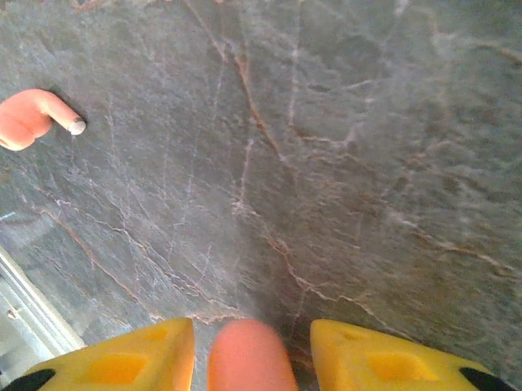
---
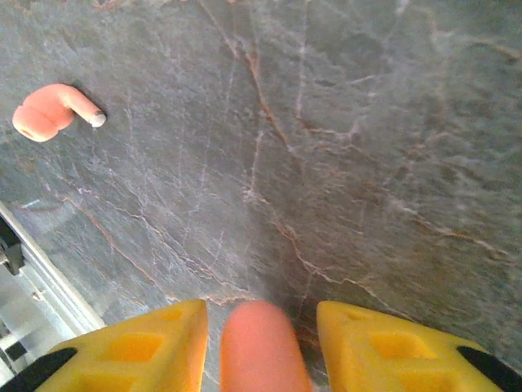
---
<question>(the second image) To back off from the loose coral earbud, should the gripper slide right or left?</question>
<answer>right</answer>
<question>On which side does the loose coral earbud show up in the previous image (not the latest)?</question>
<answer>left</answer>
